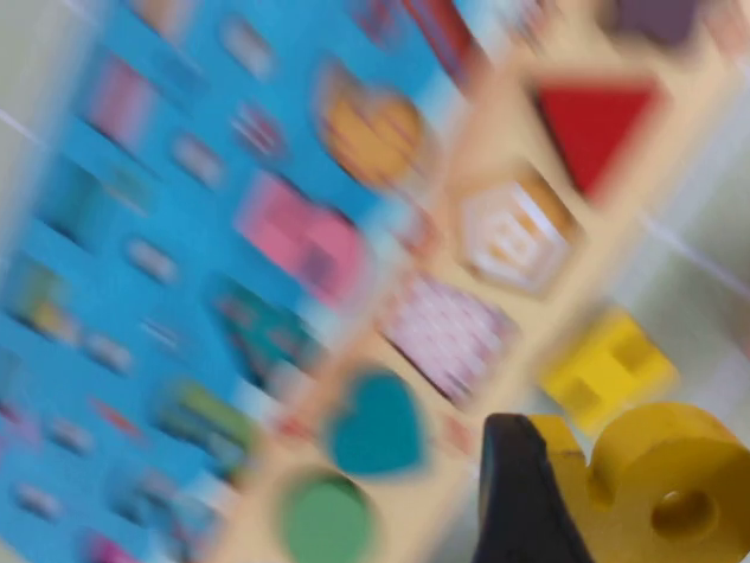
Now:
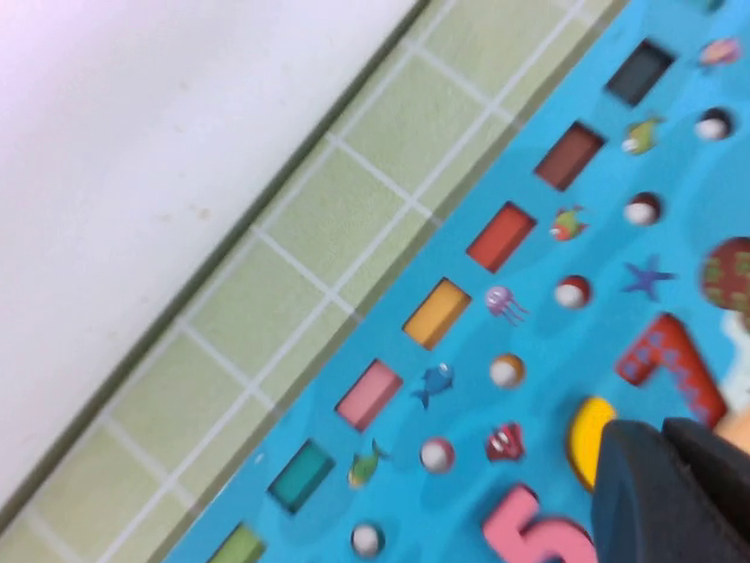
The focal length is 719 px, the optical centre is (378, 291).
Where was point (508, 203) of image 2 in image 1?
out of view
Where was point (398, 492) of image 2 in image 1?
[186, 219]
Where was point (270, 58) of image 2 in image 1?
out of view
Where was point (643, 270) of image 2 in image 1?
out of view
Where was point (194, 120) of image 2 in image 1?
out of view
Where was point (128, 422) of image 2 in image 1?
out of view
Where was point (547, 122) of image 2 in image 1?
out of view
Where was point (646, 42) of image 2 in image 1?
out of view
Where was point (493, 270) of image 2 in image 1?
out of view
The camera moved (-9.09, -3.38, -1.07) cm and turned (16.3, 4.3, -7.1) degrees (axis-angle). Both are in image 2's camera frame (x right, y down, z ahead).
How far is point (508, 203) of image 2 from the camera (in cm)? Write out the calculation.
Match in image 1: out of view, so can't triangulate
Depth ≈ 25.9 cm
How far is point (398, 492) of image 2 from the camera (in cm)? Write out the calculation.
Match in image 1: (186, 219)
Lens distortion: small
Corrected for the turn = (186, 219) rotated by (-16.3, -4.3, 7.1) degrees = (123, 398)
Disparity in x = 123 - 398 = -275 px
Pixels from centre = 123 - 378 = -255 px
Depth = (focal length × move right - pixels from centre × move ahead) / disparity = (719 × (-9.09) - (-255) × (-1.07)) / (-275) = (-6535.71 - 272.85) / (-275) = -6808.56 / (-275) = 24.8 cm
